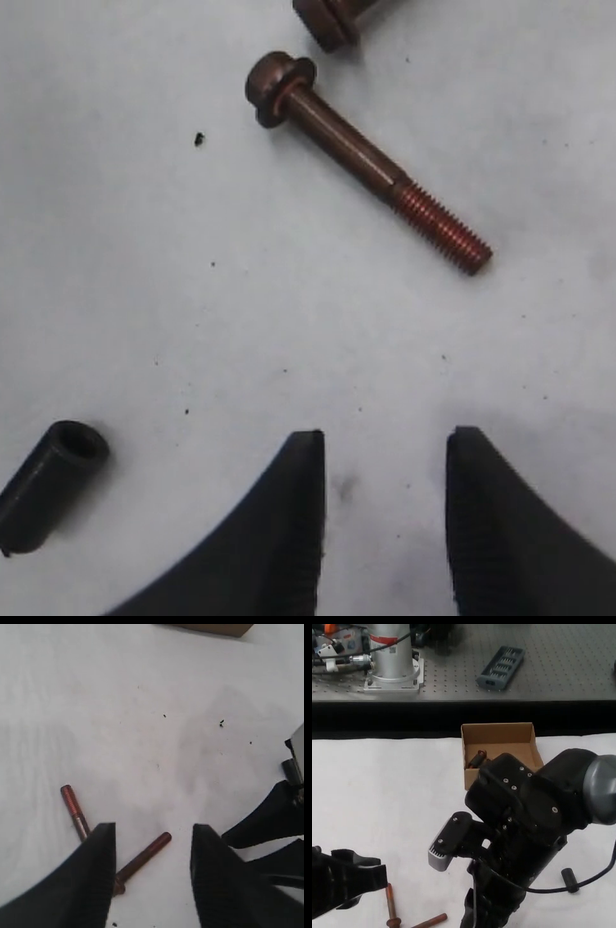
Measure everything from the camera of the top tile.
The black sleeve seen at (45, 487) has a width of 1.8 cm.
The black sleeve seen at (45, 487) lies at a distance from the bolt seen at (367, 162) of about 12.3 cm.
